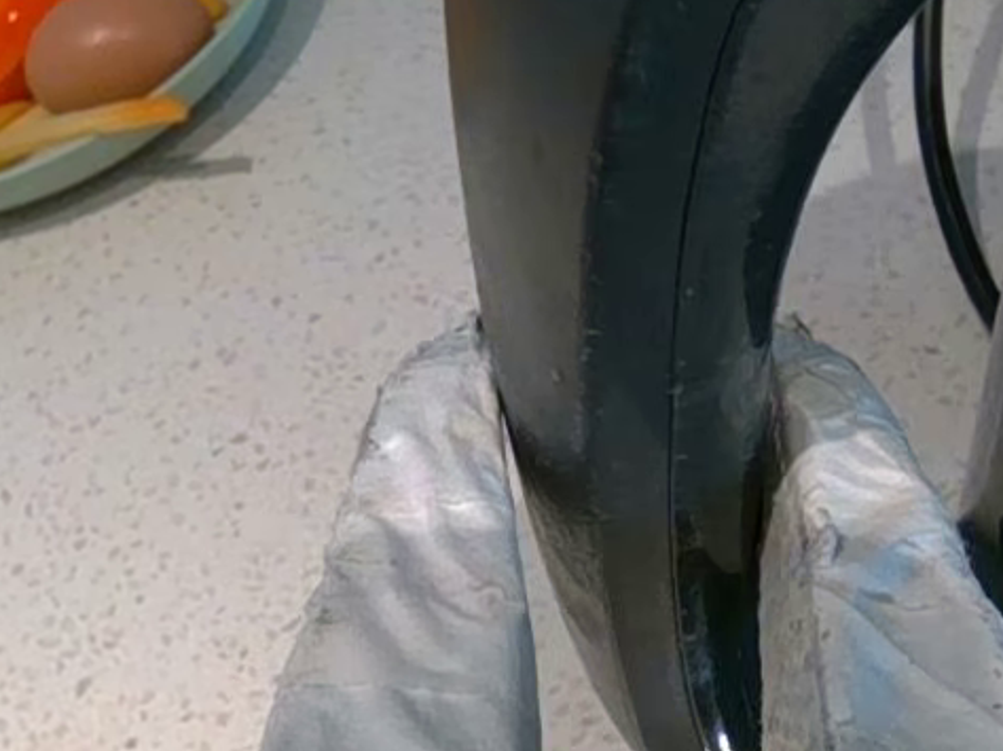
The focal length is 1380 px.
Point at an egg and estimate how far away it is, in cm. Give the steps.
Position in the image: (121, 37)
Opposite edges: (26, 58), (208, 20)
Apparent size = √((208 - 26)² + (58 - 20)²) = 186 px
Actual size ≈ 5.6 cm
Distance from the camera = focal length · actual size / apparent size = 1380 · 5.6 / 186 = 41.5 cm
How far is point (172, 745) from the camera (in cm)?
31.4
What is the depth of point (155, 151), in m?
0.440
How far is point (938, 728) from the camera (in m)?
0.087
